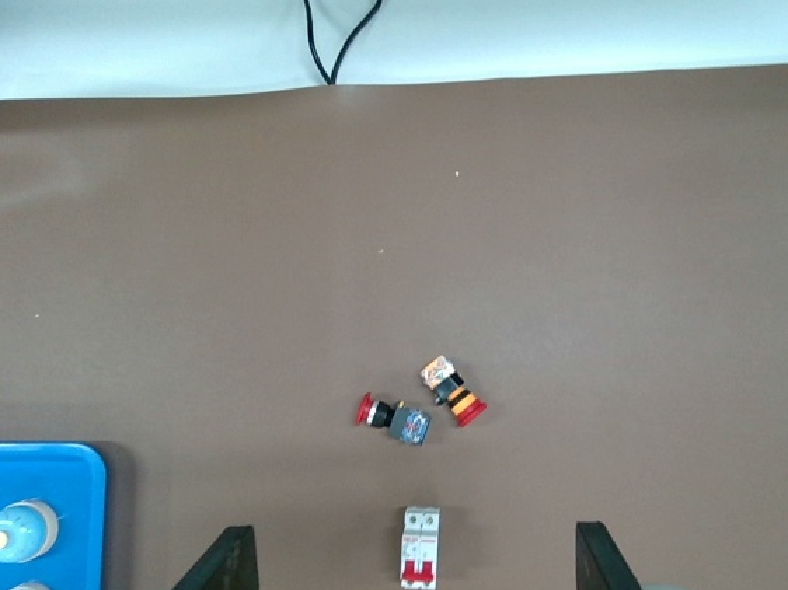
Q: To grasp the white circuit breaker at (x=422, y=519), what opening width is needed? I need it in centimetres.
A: About 3.5 cm.
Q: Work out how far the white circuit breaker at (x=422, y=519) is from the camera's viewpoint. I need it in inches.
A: About 22.2 in.
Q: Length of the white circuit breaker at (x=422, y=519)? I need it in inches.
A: About 3.1 in.
